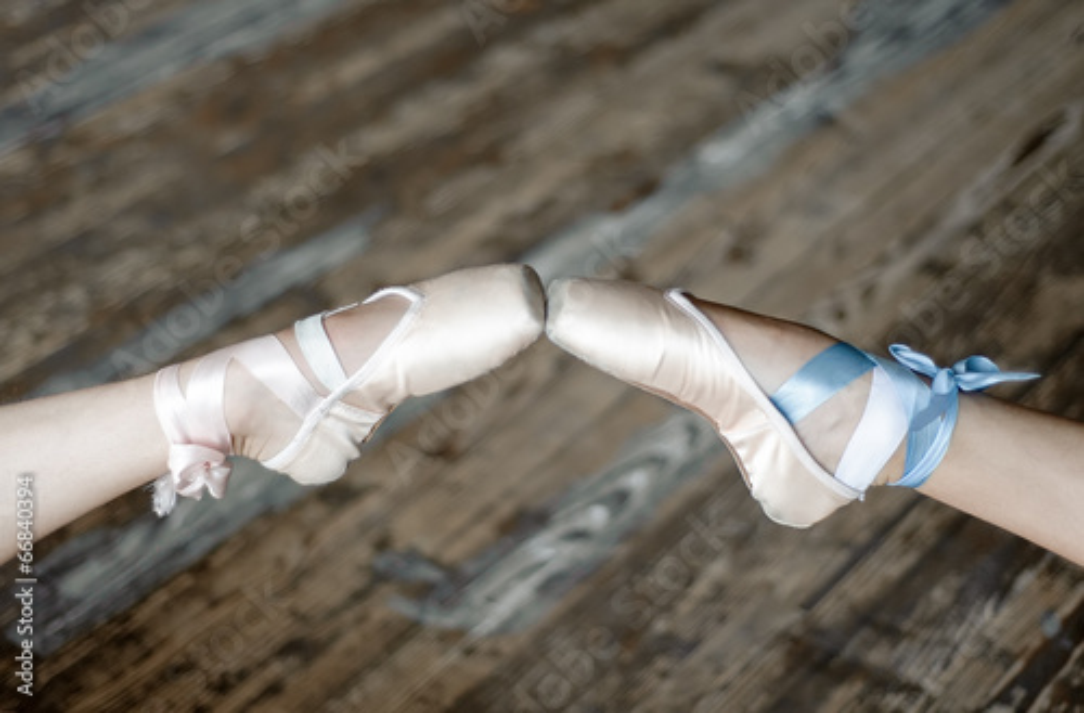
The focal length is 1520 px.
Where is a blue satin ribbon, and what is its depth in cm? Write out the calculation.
Location: (939, 406)
Opposite edges: (896, 484), (972, 356)
Size in the image = √((972 - 896)² + (484 - 356)²) = 149 px
Physical size ≈ 8.7 cm
Distance = focal length × physical size / size in the image = 1520 × 8.7 / 149 = 88.8 cm
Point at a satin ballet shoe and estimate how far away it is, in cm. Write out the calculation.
Location: (755, 415)
Opposite edges: (547, 319), (946, 449)
Size in the image = √((946 - 547)² + (449 - 319)²) = 420 px
Physical size ≈ 24.5 cm
Distance = focal length × physical size / size in the image = 1520 × 24.5 / 420 = 88.7 cm
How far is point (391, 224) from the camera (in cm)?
117.4
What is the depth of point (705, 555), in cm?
109.5
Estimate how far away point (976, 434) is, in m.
0.895
